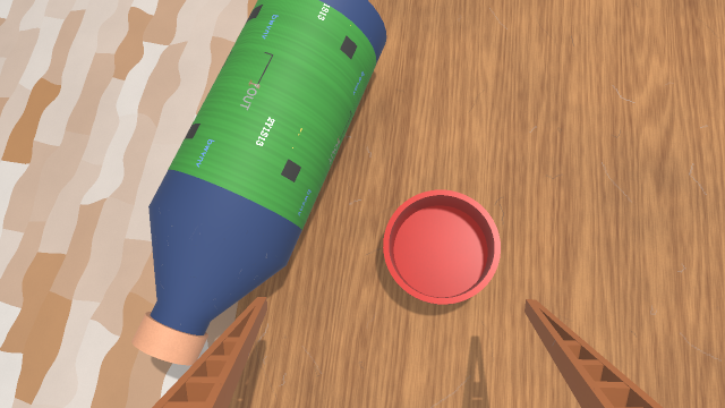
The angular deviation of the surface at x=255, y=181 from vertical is 57°.
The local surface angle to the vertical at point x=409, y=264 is 90°.
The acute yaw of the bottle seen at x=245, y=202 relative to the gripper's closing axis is 68°.
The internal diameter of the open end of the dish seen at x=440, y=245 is 5.1 centimetres.
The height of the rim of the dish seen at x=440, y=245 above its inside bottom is 1.5 centimetres.
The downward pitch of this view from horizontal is 72°.
